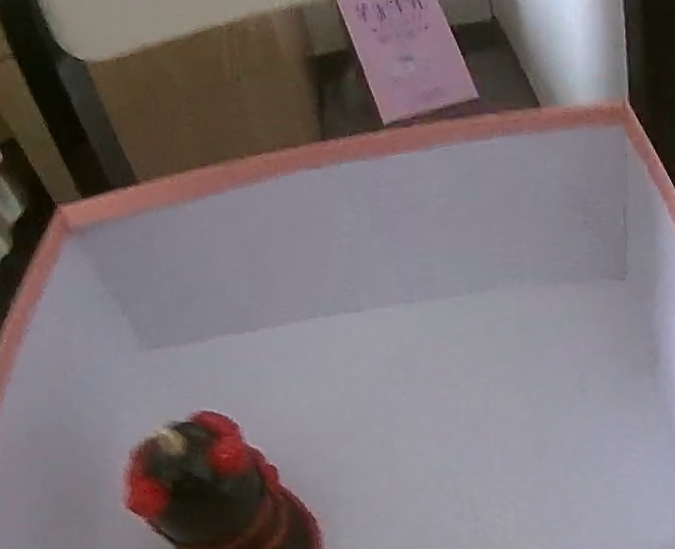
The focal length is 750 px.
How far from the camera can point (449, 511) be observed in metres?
0.328

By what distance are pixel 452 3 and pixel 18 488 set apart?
4.055ft

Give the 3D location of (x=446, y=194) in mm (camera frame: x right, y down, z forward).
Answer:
(55, -41, 376)

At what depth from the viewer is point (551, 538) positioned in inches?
11.98

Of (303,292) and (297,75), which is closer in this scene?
(303,292)

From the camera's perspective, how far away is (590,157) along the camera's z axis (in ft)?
1.150

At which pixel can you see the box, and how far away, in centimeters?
[350,156], 36.6 centimeters

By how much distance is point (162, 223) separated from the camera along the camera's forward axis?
39.0 cm

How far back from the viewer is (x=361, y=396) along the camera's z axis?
1.285ft

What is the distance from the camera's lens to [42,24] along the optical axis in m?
0.353

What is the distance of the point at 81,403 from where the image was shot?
1.229ft

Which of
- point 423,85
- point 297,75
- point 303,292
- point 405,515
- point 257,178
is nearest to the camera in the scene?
point 405,515

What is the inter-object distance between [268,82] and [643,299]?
722mm

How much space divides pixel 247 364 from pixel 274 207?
3.92 inches

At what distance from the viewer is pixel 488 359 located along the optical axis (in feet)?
1.265

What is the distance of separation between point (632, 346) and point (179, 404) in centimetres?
25.4

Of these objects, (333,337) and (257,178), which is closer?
(257,178)

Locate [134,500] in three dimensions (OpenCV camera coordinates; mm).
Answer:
(-82, 88, 280)
